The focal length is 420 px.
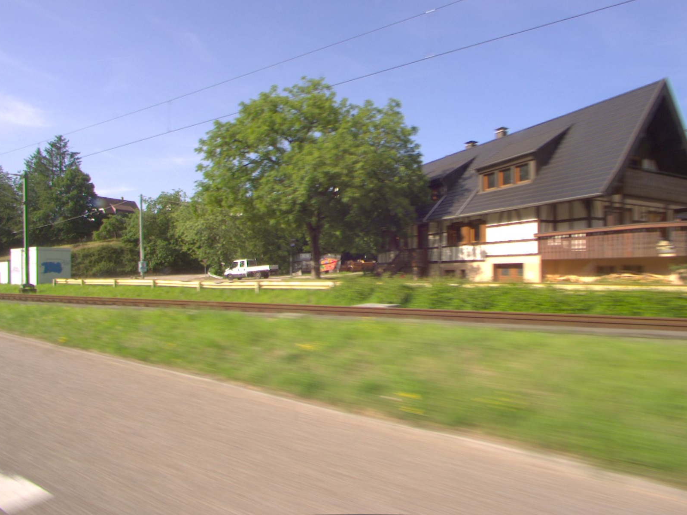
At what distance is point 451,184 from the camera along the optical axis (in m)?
27.9

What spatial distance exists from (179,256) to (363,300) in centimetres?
7015

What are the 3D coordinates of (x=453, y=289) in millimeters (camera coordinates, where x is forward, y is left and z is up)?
(13281, -3510, -981)

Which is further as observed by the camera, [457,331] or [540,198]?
[540,198]

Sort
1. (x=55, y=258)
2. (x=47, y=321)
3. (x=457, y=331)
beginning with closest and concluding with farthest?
(x=457, y=331)
(x=47, y=321)
(x=55, y=258)

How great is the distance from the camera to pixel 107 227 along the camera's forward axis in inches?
3087

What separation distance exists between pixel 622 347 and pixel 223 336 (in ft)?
17.3

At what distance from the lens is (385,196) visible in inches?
1025

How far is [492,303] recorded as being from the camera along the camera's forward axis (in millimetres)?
12161

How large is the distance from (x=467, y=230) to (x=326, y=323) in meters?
19.7

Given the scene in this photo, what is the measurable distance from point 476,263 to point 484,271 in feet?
2.49

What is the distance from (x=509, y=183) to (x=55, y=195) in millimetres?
86356

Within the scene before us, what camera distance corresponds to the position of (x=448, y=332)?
5.51m

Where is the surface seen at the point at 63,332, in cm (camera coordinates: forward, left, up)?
(815, 528, -137)

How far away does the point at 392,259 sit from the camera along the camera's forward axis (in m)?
31.3

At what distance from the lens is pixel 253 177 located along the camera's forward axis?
29948mm

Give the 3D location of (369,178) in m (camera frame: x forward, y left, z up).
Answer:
(24.68, -1.56, 4.44)

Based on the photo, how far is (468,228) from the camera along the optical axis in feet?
79.7

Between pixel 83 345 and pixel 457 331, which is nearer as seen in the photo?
pixel 457 331

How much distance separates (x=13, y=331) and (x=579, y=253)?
1966 centimetres

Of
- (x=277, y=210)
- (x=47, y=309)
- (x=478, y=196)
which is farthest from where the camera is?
(x=277, y=210)

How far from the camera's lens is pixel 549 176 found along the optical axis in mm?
20552

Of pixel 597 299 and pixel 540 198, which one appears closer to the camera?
pixel 597 299
